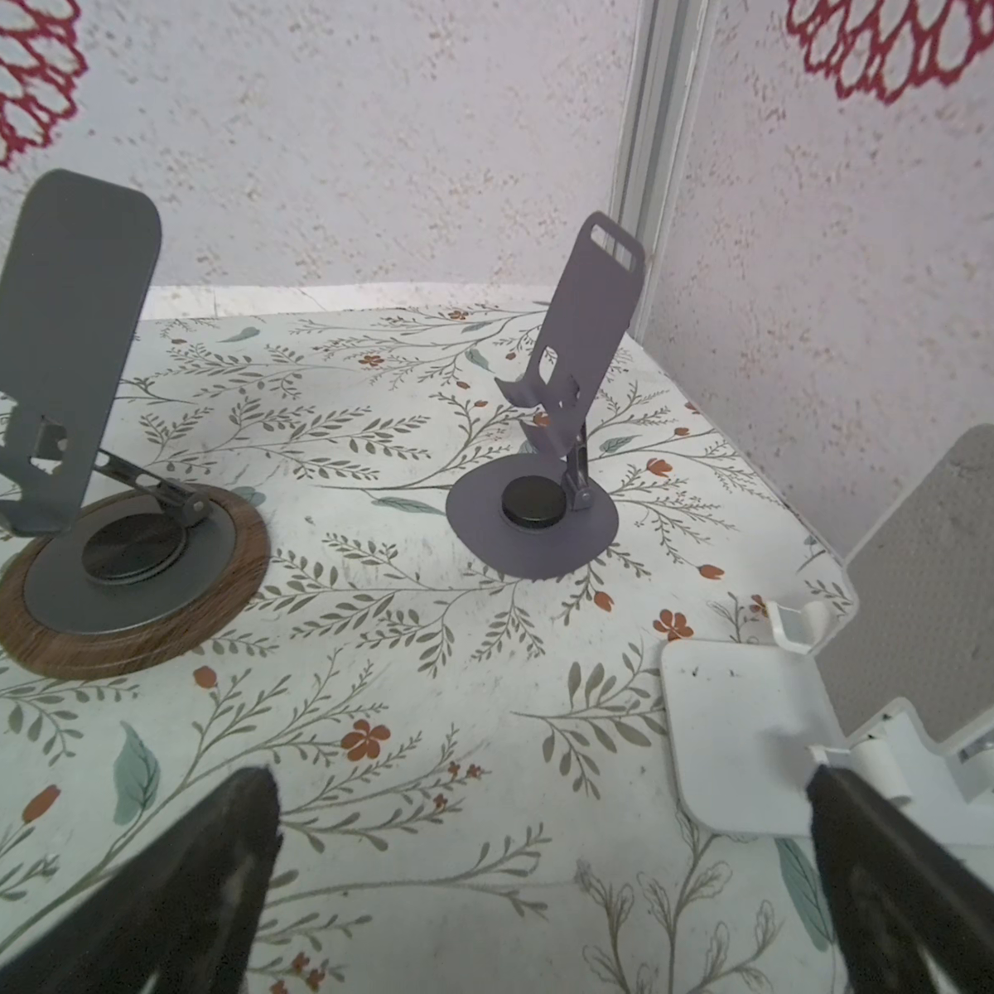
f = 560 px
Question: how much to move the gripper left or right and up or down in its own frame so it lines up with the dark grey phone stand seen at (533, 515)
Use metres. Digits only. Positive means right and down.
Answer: (-0.004, 0.047)

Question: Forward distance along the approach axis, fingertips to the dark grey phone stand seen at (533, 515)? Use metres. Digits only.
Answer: 0.172

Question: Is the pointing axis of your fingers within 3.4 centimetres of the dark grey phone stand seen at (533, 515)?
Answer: No

